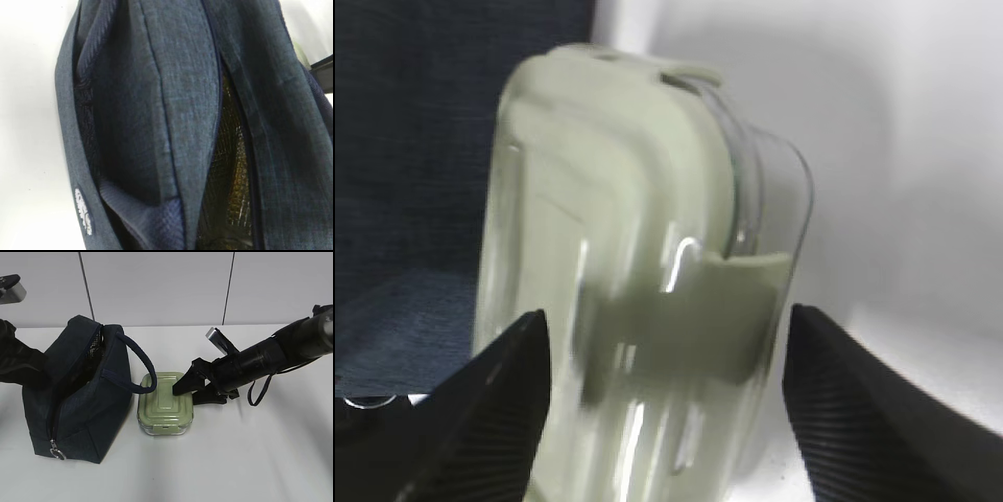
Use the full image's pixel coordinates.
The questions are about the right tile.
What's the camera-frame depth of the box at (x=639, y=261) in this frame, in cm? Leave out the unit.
10.3
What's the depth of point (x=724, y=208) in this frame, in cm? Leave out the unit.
9.9
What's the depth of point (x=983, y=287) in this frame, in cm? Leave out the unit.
10.9
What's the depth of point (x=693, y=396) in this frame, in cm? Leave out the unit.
11.0
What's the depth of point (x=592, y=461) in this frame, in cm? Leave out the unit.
11.9
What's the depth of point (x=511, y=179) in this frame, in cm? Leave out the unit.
14.7
